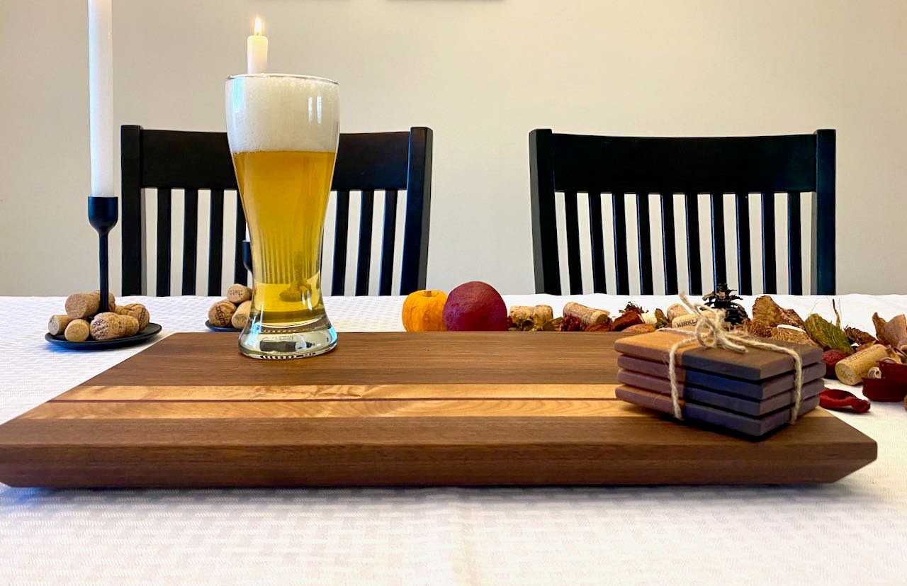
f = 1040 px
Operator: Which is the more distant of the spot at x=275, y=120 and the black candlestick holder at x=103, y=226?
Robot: the black candlestick holder at x=103, y=226
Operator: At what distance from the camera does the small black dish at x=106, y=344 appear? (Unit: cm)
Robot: 96.8 cm
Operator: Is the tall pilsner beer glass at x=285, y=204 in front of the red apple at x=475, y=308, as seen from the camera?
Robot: yes
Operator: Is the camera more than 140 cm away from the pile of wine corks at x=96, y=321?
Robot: no
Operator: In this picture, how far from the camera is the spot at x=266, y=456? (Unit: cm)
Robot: 63.9 cm
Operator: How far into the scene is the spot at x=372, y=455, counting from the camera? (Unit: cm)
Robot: 64.0 cm
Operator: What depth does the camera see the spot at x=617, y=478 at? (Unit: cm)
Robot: 65.0 cm
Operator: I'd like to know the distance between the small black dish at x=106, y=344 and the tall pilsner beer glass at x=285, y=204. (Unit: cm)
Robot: 25.7 cm
